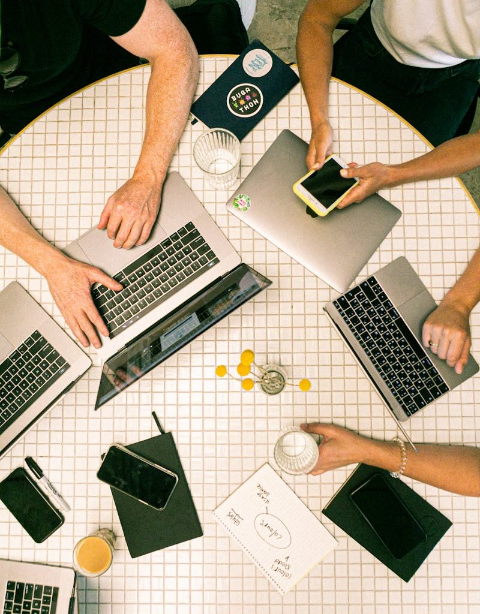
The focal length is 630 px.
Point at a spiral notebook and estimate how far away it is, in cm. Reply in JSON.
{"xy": [275, 528], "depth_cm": 120.1}
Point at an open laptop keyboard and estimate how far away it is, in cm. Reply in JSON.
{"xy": [390, 346], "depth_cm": 121.2}
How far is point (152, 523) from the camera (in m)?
1.207
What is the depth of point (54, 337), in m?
1.238
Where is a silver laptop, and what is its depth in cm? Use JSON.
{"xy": [162, 286], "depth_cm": 122.2}
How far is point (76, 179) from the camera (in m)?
1.289
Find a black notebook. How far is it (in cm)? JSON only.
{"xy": [371, 538], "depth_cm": 119.4}
